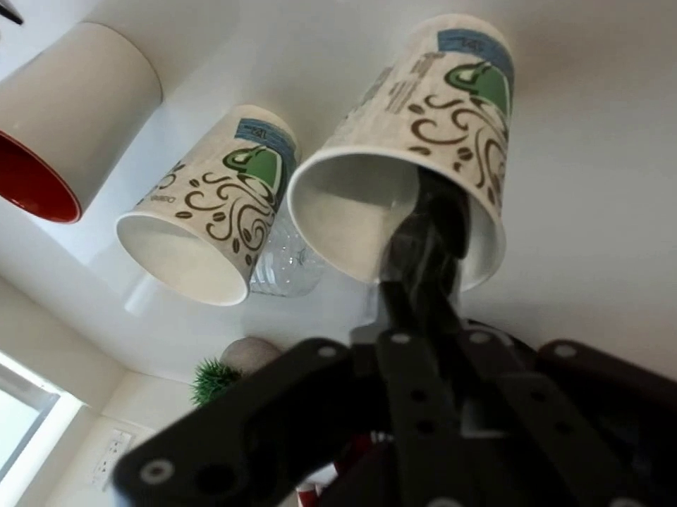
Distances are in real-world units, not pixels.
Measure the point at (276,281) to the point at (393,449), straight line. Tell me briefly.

Looks like 30.6 centimetres.

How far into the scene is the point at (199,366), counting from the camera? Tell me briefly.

Roughly 63.3 centimetres from the viewpoint.

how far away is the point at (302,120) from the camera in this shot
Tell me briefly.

Estimated at 33.3 centimetres.

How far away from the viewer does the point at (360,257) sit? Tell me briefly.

Looks like 24.6 centimetres.

